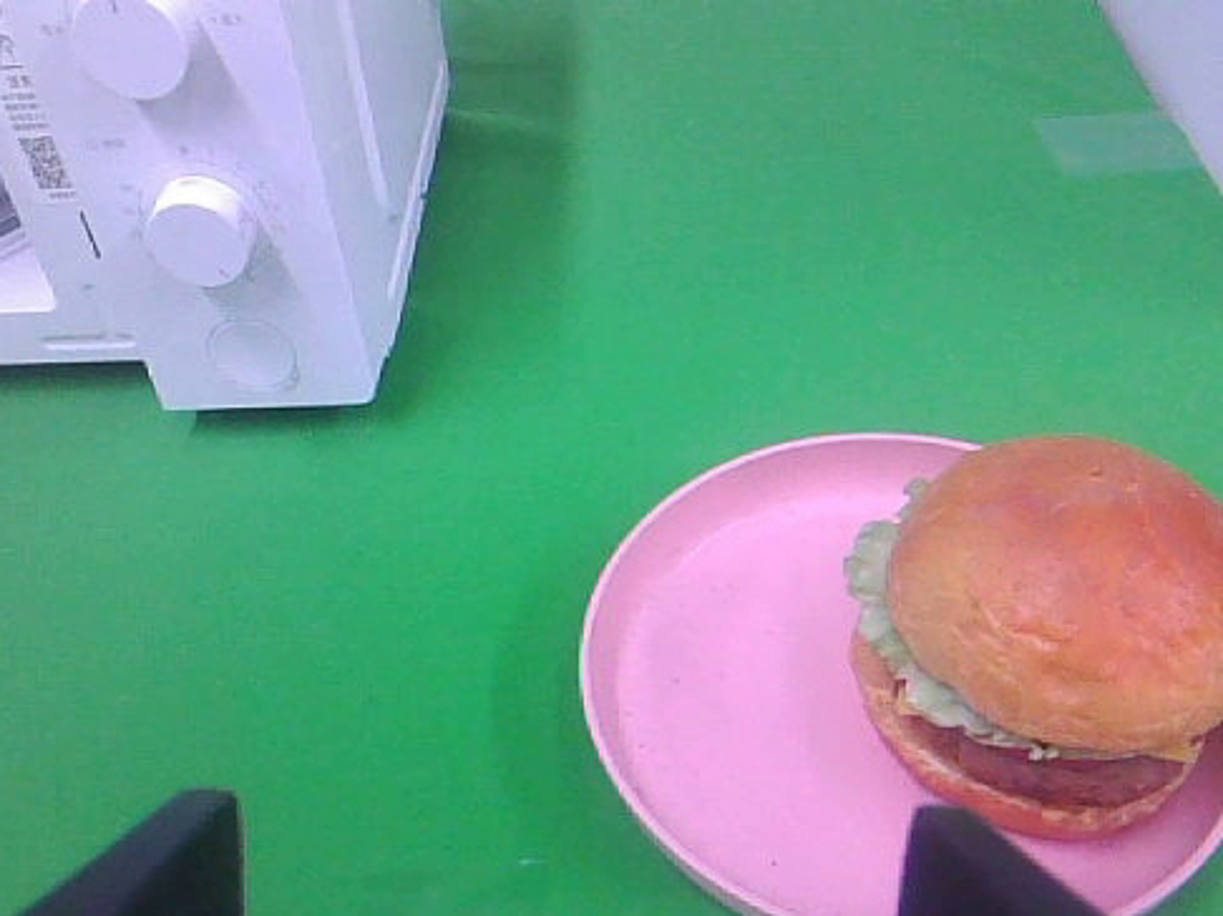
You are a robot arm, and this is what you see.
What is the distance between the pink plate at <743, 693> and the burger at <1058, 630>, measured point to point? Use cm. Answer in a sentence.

In the real scene, the pink plate at <743, 693> and the burger at <1058, 630> are separated by 12.2 cm, point to point.

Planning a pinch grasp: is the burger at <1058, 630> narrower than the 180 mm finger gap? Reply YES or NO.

YES

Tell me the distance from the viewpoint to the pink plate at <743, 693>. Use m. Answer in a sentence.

Relative to the camera, the pink plate at <743, 693> sits at a depth of 0.431 m.

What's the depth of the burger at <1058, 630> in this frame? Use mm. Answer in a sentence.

The camera is separated from the burger at <1058, 630> by 335 mm.

